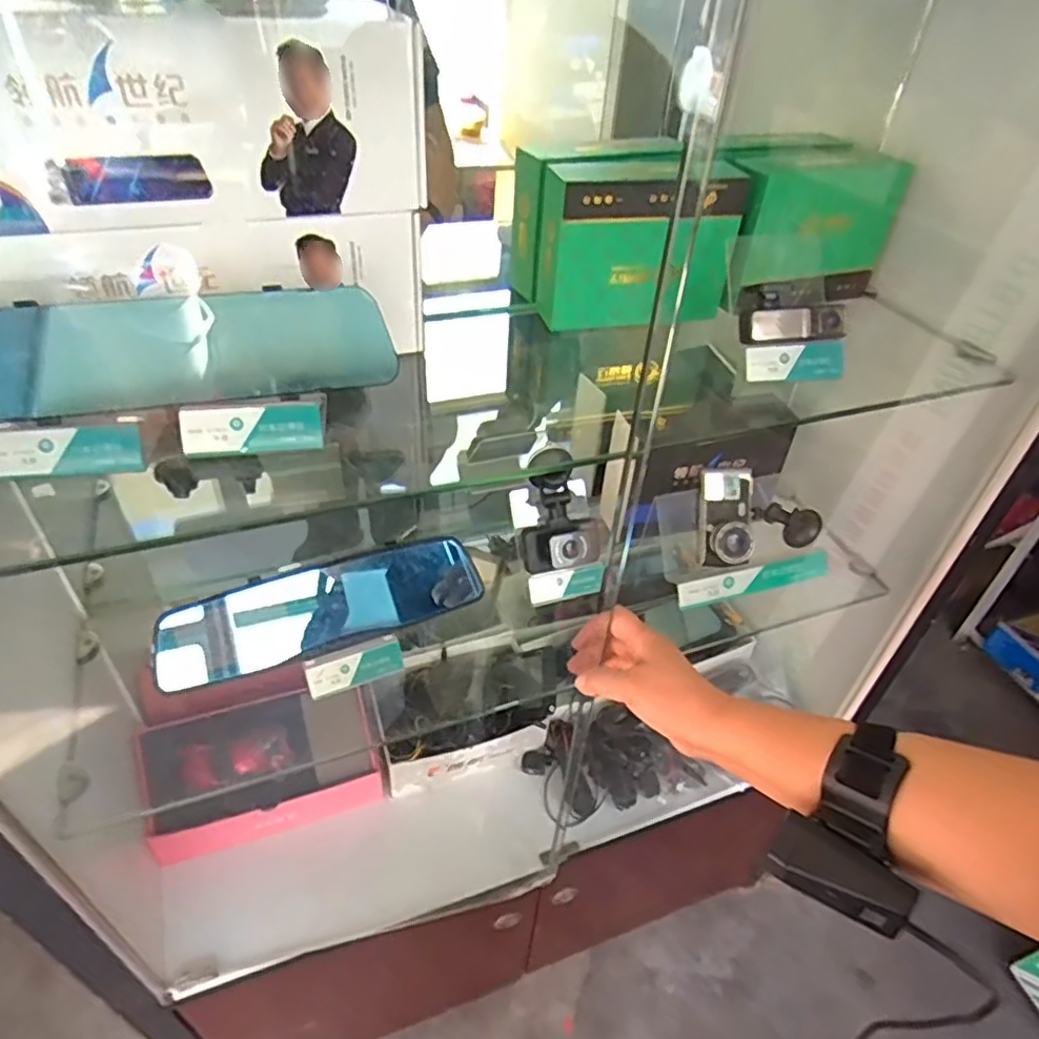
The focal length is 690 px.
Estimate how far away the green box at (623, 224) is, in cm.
64.7
